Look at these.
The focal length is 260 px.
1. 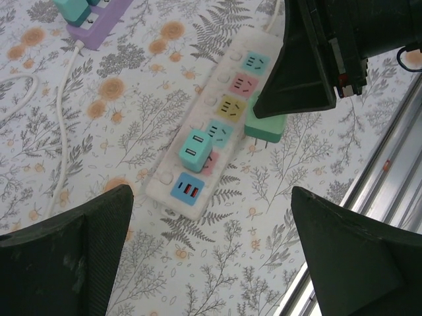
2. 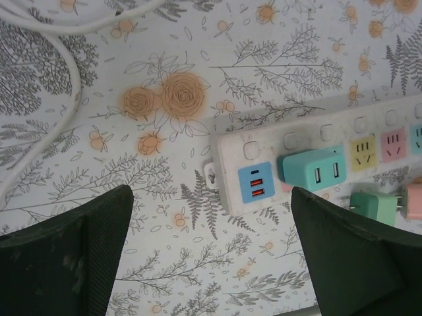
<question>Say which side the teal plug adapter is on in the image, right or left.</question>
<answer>Right.</answer>
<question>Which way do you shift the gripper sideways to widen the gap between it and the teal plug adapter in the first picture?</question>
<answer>Right.</answer>
